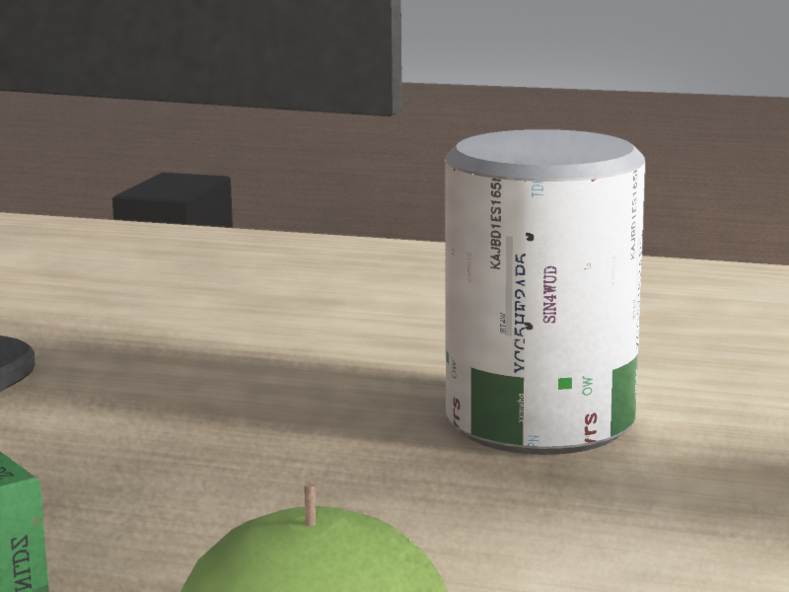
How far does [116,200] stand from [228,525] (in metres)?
1.88

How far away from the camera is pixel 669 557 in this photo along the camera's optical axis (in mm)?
519

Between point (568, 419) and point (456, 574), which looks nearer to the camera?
point (456, 574)

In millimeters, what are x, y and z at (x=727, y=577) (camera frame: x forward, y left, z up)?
(506, -104, -88)

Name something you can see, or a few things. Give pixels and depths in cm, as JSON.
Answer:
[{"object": "can", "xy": [542, 288], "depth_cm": 58.0}]

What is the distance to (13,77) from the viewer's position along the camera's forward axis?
0.57m

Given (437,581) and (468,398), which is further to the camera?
(468,398)

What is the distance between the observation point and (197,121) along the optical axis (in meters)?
4.53

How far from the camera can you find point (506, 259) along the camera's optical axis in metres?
0.58

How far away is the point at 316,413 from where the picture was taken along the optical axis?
0.65m

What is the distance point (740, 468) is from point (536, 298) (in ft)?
0.32

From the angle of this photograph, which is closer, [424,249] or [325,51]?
[325,51]

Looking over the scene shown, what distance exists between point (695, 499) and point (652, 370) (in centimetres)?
13.5

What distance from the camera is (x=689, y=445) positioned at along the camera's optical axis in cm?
61.0

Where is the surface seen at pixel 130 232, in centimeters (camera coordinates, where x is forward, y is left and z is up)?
(92.8, 15.1, 3.6)

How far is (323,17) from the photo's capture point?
51.7cm

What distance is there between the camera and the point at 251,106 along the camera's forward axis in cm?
53.7

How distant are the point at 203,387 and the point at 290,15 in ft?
0.68
